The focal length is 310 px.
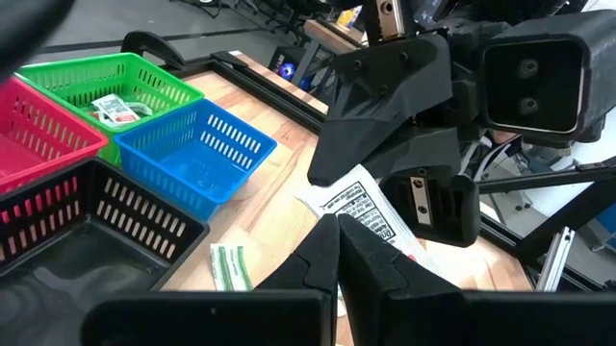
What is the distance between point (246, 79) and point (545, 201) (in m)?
3.978

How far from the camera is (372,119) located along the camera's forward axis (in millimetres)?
136

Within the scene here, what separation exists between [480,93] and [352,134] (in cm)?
7.9

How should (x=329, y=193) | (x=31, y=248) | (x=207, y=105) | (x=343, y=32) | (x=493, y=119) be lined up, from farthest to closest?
1. (x=343, y=32)
2. (x=207, y=105)
3. (x=31, y=248)
4. (x=493, y=119)
5. (x=329, y=193)

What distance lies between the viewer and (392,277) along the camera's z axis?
6.4cm

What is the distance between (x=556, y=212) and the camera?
57.0 centimetres

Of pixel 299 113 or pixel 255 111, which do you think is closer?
pixel 255 111

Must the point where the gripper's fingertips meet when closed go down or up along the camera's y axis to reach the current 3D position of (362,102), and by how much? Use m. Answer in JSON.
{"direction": "up", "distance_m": 0.056}

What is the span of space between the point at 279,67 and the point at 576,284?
212.8 cm

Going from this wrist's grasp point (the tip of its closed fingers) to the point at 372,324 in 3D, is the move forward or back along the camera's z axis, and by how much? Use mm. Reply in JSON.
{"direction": "back", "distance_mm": 42}

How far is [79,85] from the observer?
34.1cm

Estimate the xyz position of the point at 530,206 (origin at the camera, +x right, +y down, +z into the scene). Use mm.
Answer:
(2533, 345, 3545)

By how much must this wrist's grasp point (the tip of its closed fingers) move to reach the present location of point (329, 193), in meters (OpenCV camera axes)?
(-0.002, -0.012, 0.021)

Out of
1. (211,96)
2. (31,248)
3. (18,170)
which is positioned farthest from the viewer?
(211,96)

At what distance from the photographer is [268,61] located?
3.447 m

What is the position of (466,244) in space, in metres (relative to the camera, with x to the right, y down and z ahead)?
(0.095, 0.042, 0.189)

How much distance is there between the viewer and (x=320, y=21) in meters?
1.811

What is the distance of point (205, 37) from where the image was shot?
3.147m

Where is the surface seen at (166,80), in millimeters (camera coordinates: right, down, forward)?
(-186, -124, 401)

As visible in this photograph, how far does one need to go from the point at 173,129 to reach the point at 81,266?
6.81 inches

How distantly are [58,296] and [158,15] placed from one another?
3.448 m

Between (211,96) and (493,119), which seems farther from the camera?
(211,96)

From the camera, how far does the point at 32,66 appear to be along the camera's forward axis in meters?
0.286

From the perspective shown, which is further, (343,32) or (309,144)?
(343,32)

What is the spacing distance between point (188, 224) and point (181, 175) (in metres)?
0.119

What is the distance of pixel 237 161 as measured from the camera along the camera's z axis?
0.410 metres

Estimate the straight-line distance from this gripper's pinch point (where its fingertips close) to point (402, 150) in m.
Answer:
0.061
